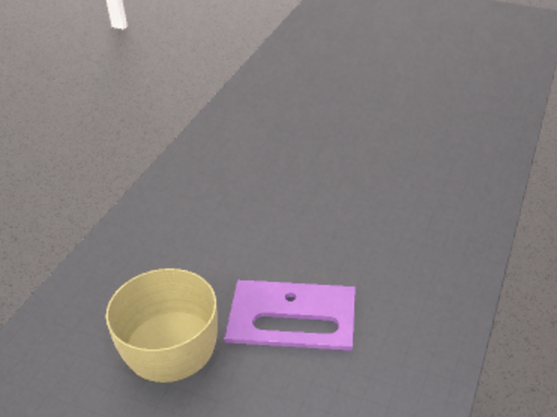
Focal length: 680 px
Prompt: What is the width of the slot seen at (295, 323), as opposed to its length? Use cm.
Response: 3

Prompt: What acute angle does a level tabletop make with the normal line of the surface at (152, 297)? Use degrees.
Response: 8

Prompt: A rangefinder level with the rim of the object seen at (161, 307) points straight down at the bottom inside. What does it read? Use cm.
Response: 7

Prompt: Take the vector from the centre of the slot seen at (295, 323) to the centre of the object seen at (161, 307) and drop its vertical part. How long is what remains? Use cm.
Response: 17

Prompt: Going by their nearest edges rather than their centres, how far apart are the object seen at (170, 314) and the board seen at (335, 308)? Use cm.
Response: 1

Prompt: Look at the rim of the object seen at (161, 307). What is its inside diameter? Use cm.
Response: 13

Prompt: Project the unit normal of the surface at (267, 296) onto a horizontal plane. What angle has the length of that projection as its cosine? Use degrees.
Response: 90

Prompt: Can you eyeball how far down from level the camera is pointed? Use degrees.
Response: 41

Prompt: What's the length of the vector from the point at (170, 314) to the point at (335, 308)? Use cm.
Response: 23

